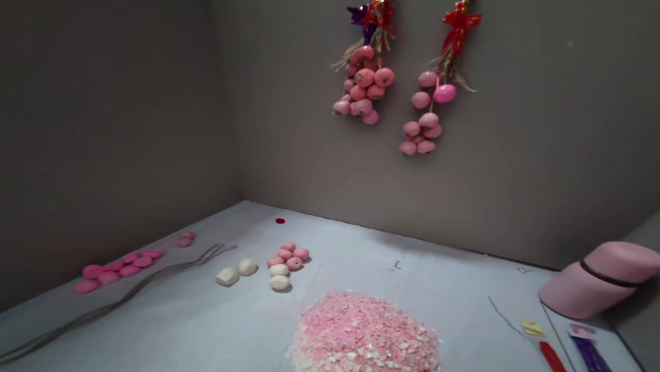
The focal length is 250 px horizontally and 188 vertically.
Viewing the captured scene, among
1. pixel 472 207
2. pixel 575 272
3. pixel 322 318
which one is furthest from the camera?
pixel 472 207

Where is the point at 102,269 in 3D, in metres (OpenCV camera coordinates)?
(-0.357, 0.176, 0.382)

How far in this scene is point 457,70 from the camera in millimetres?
385

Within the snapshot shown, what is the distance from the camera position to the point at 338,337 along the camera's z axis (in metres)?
0.27

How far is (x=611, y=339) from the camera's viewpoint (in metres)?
0.30

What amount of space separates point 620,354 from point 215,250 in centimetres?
66.9

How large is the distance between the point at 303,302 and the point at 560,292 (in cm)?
41.5

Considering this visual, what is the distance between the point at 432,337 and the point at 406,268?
0.532 ft

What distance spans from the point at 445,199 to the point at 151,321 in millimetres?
541

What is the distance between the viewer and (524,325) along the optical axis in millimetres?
322

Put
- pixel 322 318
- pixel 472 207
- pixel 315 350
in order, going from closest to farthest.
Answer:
pixel 315 350, pixel 322 318, pixel 472 207

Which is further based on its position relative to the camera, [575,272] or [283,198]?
[283,198]

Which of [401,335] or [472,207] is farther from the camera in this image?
[472,207]

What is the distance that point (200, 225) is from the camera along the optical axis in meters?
0.55

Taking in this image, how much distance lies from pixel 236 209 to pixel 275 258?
27.7 centimetres

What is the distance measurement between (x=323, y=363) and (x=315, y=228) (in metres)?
0.36

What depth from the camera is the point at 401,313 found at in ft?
1.07

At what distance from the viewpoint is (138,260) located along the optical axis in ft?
1.34

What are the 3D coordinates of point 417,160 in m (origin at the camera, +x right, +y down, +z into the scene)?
(0.168, -0.060, 0.495)

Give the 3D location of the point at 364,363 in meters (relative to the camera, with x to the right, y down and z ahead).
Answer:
(0.038, 0.259, 0.230)

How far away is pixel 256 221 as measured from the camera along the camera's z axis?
58.5 cm

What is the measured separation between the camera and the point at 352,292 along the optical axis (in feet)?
1.19

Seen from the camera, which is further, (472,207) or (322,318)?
(472,207)
